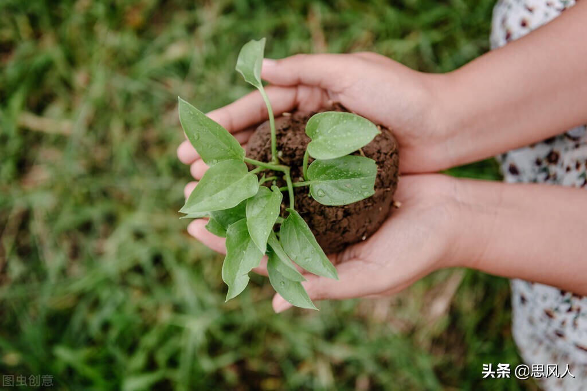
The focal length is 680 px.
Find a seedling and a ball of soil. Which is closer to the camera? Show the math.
Seedling: at (263, 202), depth ~ 34.2 cm
Ball of soil: at (314, 212), depth ~ 38.0 cm
Depths: 34.2 < 38.0
Closer to the camera: seedling
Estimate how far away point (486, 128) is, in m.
0.43
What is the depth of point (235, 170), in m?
0.34
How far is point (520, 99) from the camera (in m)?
0.42
